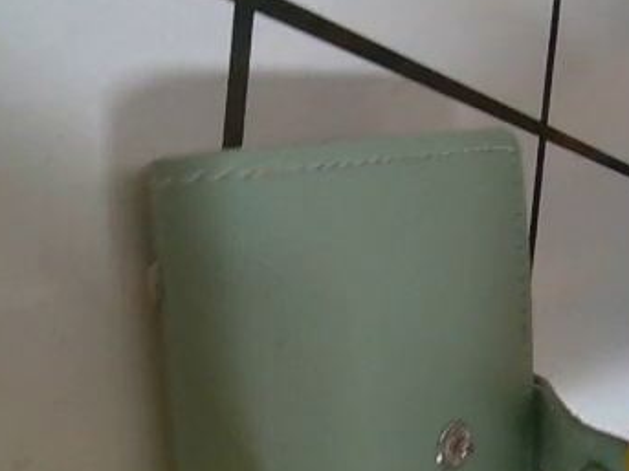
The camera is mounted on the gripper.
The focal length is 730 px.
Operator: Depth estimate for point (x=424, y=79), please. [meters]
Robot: 0.146 meters
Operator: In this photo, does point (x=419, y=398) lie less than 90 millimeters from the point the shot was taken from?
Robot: No
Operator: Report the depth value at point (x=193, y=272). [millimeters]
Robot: 92 millimeters
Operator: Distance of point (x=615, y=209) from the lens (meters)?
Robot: 0.221 meters
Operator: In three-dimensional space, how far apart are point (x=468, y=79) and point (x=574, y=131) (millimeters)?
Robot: 55 millimeters
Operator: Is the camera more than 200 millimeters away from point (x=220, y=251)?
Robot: No
